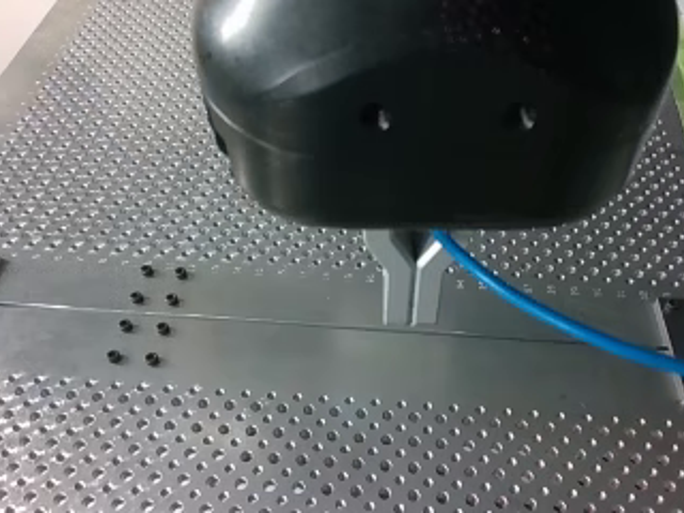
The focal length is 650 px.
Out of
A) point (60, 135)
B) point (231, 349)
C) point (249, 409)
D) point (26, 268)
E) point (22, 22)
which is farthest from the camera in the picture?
point (22, 22)

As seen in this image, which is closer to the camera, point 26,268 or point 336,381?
point 336,381

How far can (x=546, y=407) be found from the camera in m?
0.49

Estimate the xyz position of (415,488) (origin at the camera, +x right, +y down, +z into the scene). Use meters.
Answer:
(0.051, 0.161, 0.446)

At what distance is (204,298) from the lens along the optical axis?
56.1 cm

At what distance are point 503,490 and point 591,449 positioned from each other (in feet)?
0.25

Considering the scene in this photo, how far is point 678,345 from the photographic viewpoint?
522mm

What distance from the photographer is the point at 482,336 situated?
0.53 meters

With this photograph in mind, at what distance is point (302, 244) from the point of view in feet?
1.98

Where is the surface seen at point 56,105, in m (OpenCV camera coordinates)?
(-0.319, -0.168, 0.747)

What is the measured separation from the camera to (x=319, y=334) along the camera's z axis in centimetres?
53.4

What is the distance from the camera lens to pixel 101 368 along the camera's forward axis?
1.688ft

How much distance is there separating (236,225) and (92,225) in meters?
0.13

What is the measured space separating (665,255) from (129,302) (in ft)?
1.58

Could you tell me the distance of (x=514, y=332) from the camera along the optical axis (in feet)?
1.76

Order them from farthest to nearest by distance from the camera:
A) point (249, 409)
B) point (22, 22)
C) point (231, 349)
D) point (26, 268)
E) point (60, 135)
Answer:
1. point (22, 22)
2. point (60, 135)
3. point (26, 268)
4. point (231, 349)
5. point (249, 409)

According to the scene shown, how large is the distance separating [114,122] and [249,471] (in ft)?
1.45

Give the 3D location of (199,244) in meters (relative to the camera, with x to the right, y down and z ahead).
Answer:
(-0.131, -0.011, 0.604)

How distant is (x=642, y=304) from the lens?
55.5 cm

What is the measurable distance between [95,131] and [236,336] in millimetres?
325

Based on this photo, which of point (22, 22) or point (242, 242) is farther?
point (22, 22)

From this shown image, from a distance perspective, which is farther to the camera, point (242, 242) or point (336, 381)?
point (242, 242)

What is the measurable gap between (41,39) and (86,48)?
0.07 metres
